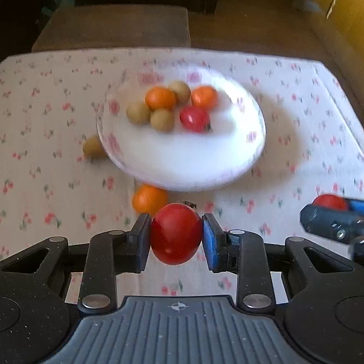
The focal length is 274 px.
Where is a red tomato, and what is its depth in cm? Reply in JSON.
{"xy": [176, 234], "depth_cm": 13.4}
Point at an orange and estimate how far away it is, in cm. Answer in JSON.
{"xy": [149, 199], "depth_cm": 23.8}
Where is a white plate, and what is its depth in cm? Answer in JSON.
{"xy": [189, 167], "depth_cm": 28.5}
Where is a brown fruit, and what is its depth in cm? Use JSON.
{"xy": [93, 147], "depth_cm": 27.1}
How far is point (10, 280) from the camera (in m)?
0.06
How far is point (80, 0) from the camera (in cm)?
84.7
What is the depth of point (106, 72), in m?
0.37
